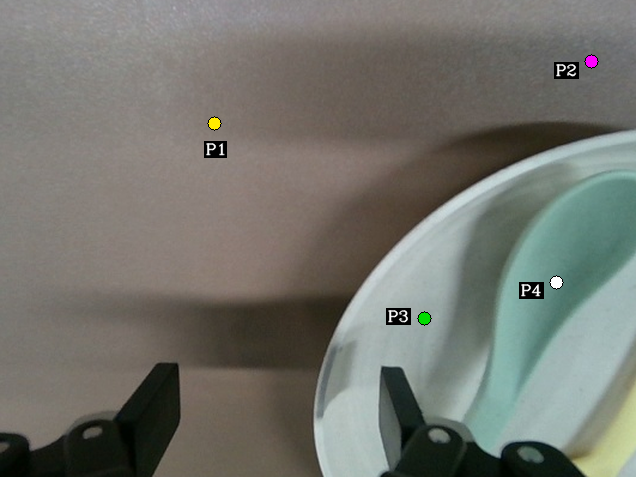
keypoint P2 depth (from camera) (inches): 6
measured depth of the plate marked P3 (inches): 7
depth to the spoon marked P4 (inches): 6
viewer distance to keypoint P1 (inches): 6
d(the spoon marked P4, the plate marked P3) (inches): 2
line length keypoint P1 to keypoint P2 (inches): 5
